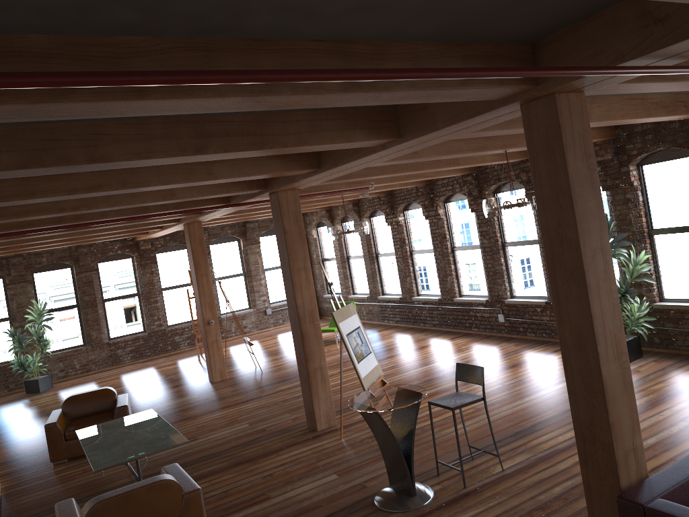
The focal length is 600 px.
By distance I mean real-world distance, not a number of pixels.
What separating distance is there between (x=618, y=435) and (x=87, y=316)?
13.7 meters

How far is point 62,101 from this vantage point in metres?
2.32

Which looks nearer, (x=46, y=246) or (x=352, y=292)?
(x=46, y=246)

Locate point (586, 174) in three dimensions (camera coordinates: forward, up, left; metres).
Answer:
(3.79, 0.36, -1.54)

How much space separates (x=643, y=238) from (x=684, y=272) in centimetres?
70

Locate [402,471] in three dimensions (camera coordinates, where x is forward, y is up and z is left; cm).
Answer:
(525, -212, -51)

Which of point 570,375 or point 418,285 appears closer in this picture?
point 570,375

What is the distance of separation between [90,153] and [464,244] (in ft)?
30.6

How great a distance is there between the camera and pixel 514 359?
942cm

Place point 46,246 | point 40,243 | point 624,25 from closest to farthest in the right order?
point 624,25
point 40,243
point 46,246

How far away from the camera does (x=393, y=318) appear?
1443 centimetres

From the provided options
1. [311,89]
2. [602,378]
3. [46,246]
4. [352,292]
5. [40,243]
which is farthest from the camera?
[352,292]

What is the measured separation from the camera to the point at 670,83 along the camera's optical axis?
4398 millimetres

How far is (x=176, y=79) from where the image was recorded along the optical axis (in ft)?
6.35

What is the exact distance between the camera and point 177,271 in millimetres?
16157

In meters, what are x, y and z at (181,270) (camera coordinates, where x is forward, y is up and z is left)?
(16.21, -1.09, 4.44)

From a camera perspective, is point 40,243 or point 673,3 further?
point 40,243

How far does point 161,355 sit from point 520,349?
9620 millimetres

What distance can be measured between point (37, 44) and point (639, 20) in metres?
2.81

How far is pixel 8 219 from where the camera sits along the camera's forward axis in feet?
19.8

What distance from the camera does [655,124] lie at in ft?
26.5

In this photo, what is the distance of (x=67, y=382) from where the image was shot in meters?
14.0

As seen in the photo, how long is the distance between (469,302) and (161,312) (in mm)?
8279
